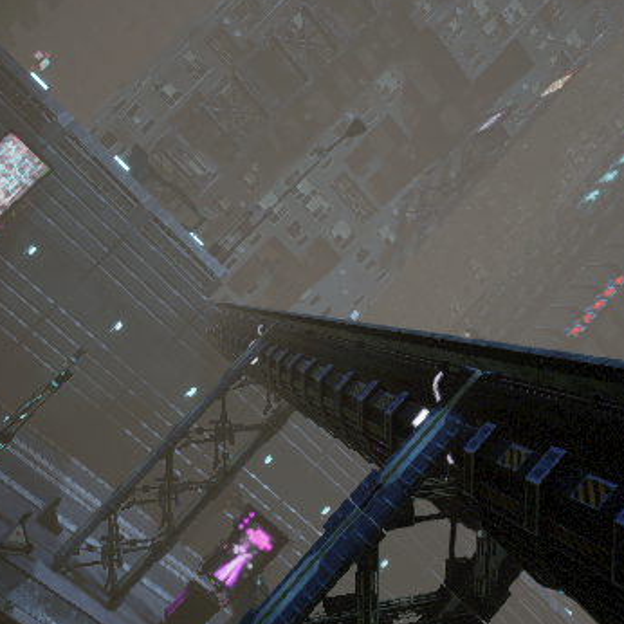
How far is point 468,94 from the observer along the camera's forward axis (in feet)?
182

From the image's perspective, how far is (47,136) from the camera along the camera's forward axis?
31.8 m

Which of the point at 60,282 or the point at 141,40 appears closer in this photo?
the point at 60,282

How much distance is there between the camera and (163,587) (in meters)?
26.0

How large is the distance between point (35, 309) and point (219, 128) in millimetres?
21581

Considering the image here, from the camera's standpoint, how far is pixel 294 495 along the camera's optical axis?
120 ft

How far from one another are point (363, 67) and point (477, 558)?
49.5 metres

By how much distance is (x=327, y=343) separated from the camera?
15369mm

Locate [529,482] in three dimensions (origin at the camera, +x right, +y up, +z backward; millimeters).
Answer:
(2581, -2046, -6731)

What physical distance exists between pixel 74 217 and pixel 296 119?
24.9m

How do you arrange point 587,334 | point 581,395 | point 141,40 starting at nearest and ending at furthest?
point 581,395
point 587,334
point 141,40

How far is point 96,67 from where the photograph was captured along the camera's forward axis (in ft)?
248

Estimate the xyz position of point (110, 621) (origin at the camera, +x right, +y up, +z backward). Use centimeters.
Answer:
(-725, -1116, -1967)

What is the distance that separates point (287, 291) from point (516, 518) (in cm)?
4866

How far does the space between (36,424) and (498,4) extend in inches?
1954

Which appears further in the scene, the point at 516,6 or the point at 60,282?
the point at 516,6

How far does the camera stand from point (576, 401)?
7.14 metres

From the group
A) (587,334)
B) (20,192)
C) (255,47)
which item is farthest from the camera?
(587,334)

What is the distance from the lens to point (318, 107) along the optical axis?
51.1 metres

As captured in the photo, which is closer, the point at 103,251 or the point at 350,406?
the point at 350,406

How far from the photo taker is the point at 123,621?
20.4 meters

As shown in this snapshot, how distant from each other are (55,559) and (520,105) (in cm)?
5134

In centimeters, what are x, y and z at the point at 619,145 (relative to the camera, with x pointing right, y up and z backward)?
(3749, 1998, -7337)
